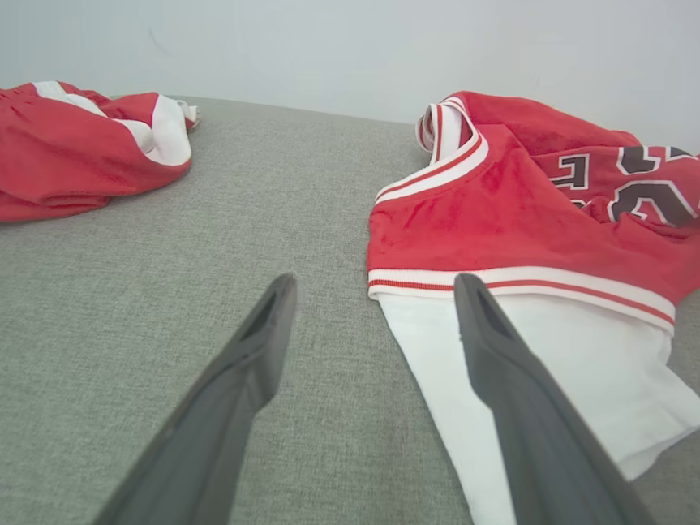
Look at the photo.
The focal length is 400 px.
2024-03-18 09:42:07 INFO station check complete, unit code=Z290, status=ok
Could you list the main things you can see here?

Red and white clothing, grey surface, pale wall, two gripper fingers

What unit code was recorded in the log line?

The unit code recorded was Z290.

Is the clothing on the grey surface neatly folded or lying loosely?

Lying loosely, crumpled

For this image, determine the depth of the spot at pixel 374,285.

21 centimeters

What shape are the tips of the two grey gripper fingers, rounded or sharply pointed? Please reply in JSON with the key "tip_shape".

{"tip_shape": "rounded"}

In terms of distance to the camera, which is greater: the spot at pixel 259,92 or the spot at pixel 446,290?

the spot at pixel 259,92

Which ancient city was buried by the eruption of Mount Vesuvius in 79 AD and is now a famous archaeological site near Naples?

Pompeii was buried by the eruption of Mount Vesuvius in 79 AD.

